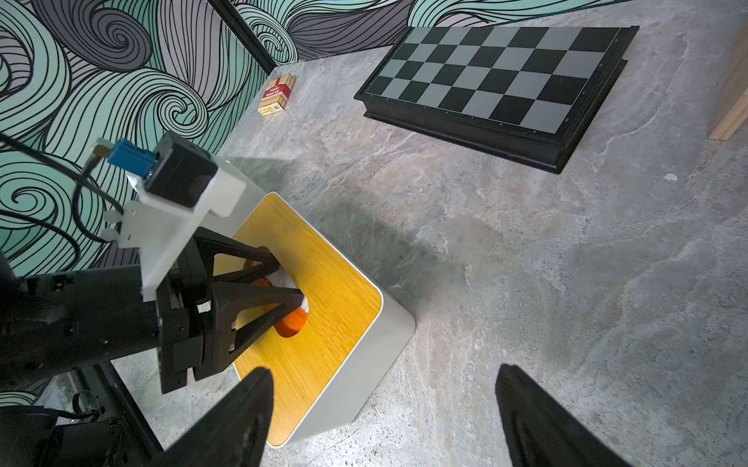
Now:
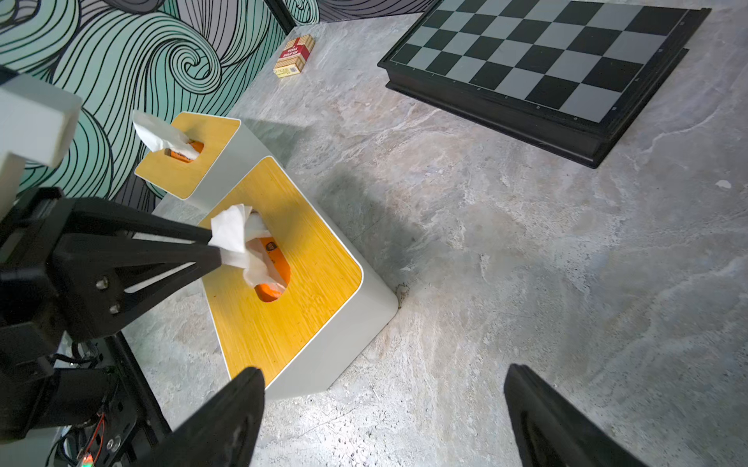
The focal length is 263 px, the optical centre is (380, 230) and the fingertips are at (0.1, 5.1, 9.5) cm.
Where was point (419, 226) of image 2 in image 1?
[405, 244]
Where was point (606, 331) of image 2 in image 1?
[584, 324]
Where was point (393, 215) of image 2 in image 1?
[380, 235]
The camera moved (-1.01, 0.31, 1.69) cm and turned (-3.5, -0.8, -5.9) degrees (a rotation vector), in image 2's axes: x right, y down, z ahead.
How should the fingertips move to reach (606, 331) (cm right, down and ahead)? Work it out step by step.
In image 1: (584, 324)
Lens distortion: small
Corrected for the turn = (584, 324) rotated by (3.5, 0.8, 5.9) degrees = (575, 327)
Shift in x = 575 − 606 = -31 px
Pixels from centre = 575 − 380 = 195 px
Depth = (focal length × move right − pixels from centre × move ahead) / shift = (263 × (-1.01) − 195 × 1.69) / (-31) = (-265.63 − 329.55) / (-31) = -595.18 / (-31) = 19.2 cm
Right of the camera ≈ 16.5 cm
Down from the camera ≈ 6.9 cm
Offset = (right, down, depth) − fingertips = (16.5, 6.9, 19.2) − (0.1, 5.1, 9.5) = (16.4, 1.8, 9.7) cm
Would the fingertips close on that exact spot? no
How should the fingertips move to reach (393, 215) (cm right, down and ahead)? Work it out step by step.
In image 1: (380, 235)
Lens distortion: small
Corrected for the turn = (380, 235) rotated by (3.5, 0.8, 5.9) degrees = (384, 219)
Shift in x = 384 − 393 = -9 px, too small to triangulate
Depth by eye ≈ 31.4 cm
Right of the camera = (x − centre x) × depth / focal length = (393 − 380) × 31.4 / 263 = 1.6 cm
Down from the camera = (y − centre y) × depth / focal length = (215 − 230) × 31.4 / 263 = -1.8 cm
Offset = (right, down, depth) − fingertips = (1.6, -1.8, 31.4) − (0.1, 5.1, 9.5) = (1.5, -6.9, 21.9) cm
Would the fingertips close on that exact spot? no
